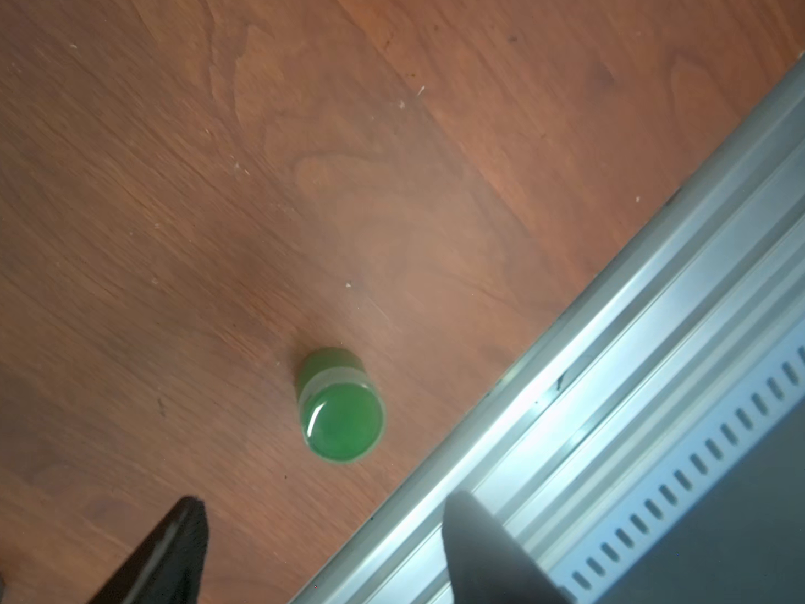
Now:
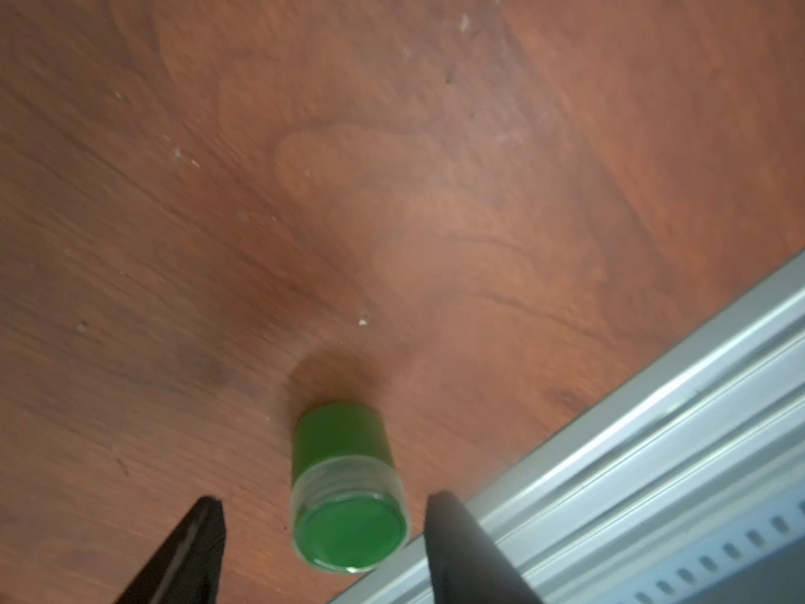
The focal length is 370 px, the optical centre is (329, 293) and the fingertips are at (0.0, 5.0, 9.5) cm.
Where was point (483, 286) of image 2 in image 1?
[427, 262]
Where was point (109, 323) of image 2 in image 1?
[174, 278]
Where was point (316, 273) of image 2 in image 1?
[318, 248]
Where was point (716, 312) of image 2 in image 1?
[582, 288]
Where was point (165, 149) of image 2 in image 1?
[230, 163]
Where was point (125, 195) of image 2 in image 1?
[201, 189]
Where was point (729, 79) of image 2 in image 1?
[551, 140]
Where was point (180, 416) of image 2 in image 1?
[213, 359]
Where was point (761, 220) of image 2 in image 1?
[594, 224]
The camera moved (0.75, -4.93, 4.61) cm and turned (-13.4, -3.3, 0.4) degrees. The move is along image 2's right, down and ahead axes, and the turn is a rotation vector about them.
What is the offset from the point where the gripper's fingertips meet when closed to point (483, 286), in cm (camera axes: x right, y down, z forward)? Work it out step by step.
In image 1: (427, 262)
Lens distortion: small
Without the rotation = (427, 262) rotated by (13.4, 3.3, -0.4) degrees = (455, 169)
Shift in y = 169 − 286 = -117 px
Pixels from centre = 169 − 293 = -124 px
Depth = (focal length × move down − pixels from centre × move ahead) ÷ shift = (370 × (-4.93) − (-124) × 4.61) ÷ (-117) = (-1824.1 − (-571.64)) ÷ (-117) = -1252.46 ÷ (-117) = 10.7 cm
Right of the camera = (x − centre x) × depth ÷ focal length = (483 − 329) × 10.7 ÷ 370 = 4.5 cm
Down from the camera = (y − centre y) × depth ÷ focal length = (286 − 293) × 10.7 ÷ 370 = -0.2 cm
Offset = (right, down, depth) − fingertips = (4.5, -0.2, 10.7) − (0.0, 5.0, 9.5) = (4.5, -5.2, 1.2) cm
Is that point where the fingertips would close? no
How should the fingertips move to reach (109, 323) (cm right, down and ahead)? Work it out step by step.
In image 1: (174, 278)
Lens distortion: small
Without the rotation = (174, 278) rotated by (13.4, 3.3, -0.4) degrees = (193, 191)
Shift in y = 191 − 323 = -132 px
Pixels from centre = 191 − 293 = -102 px
Depth = (focal length × move down − pixels from centre × move ahead) ÷ shift = (370 × (-4.93) − (-102) × 4.61) ÷ (-132) = (-1824.1 − (-470.22)) ÷ (-132) = -1353.88 ÷ (-132) = 10.3 cm
Right of the camera = (x − centre x) × depth ÷ focal length = (109 − 329) × 10.3 ÷ 370 = -6.1 cm
Down from the camera = (y − centre y) × depth ÷ focal length = (323 − 293) × 10.3 ÷ 370 = 0.8 cm
Offset = (right, down, depth) − fingertips = (-6.1, 0.8, 10.3) − (0.0, 5.0, 9.5) = (-6.1, -4.2, 0.8) cm
Is that point where the fingertips would close? no
